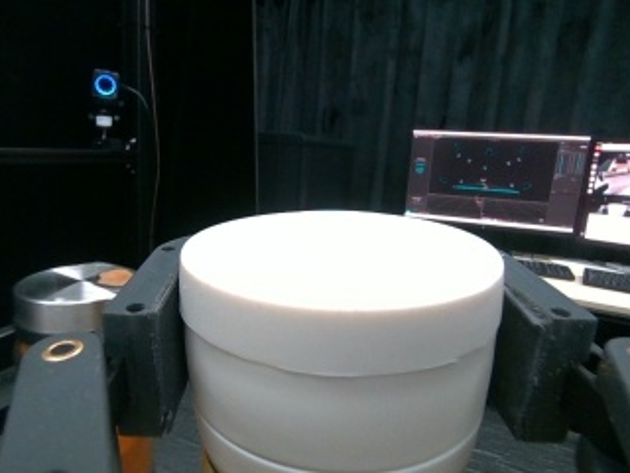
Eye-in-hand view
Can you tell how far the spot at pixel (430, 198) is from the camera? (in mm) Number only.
2128

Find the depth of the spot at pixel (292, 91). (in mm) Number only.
2636

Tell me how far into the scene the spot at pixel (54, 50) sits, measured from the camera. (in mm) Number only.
996

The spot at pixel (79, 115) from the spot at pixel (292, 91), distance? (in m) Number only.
1.716

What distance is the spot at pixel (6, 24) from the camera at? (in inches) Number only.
34.9

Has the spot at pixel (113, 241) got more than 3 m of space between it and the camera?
No.

